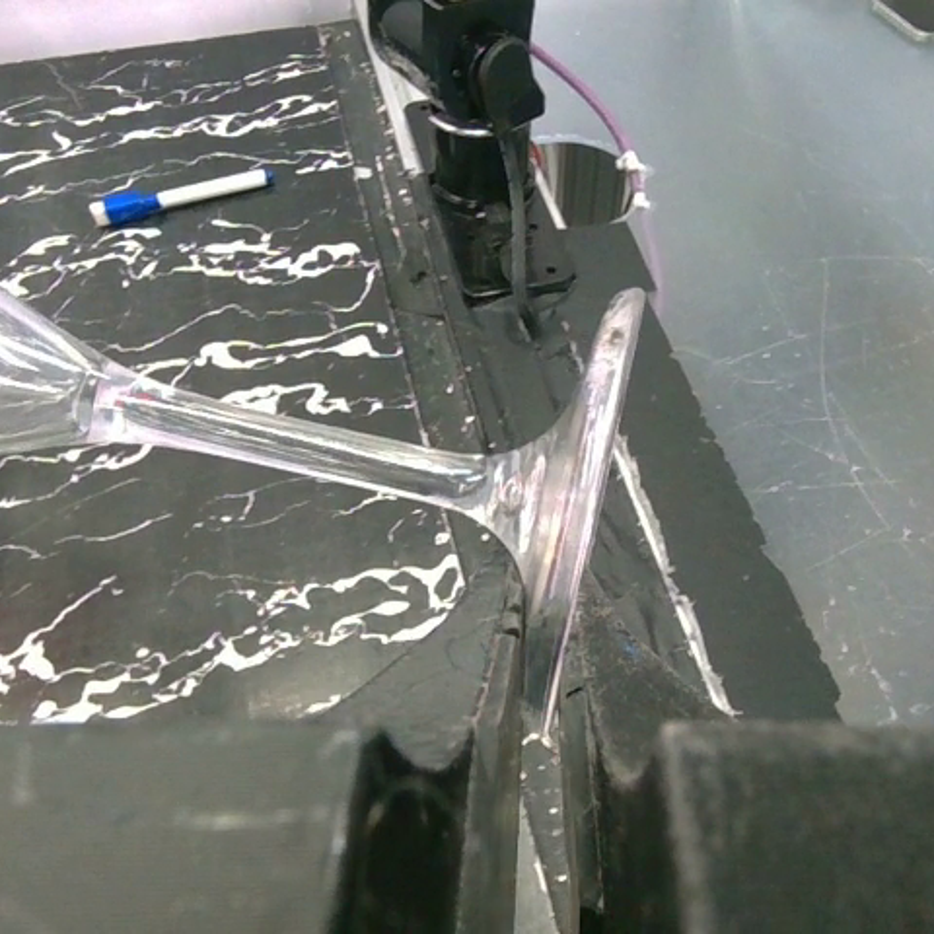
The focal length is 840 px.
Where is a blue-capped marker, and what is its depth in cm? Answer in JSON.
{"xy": [129, 205], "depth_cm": 52.1}
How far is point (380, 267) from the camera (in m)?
0.514
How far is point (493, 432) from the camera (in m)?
0.449
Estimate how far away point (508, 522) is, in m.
0.131
